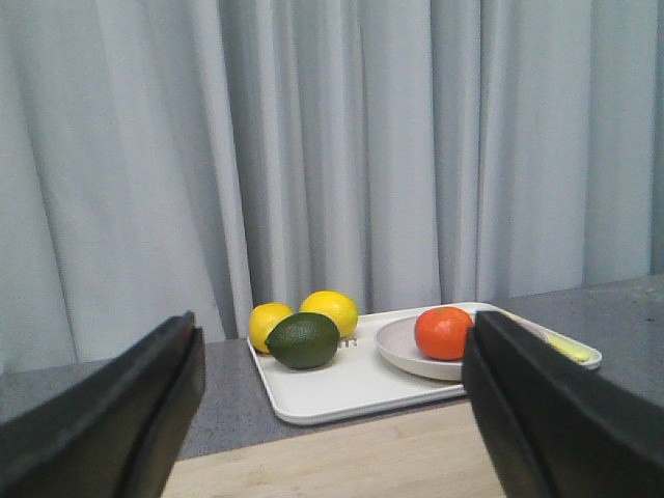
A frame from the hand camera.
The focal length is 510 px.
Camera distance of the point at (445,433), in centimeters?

~43.0 centimeters

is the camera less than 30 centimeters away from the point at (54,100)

No

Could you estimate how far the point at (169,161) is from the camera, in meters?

~0.671 meters

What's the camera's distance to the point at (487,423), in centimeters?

~10.5 centimeters

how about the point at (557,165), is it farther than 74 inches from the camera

No

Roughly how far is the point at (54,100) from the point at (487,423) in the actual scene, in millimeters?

~670 millimeters

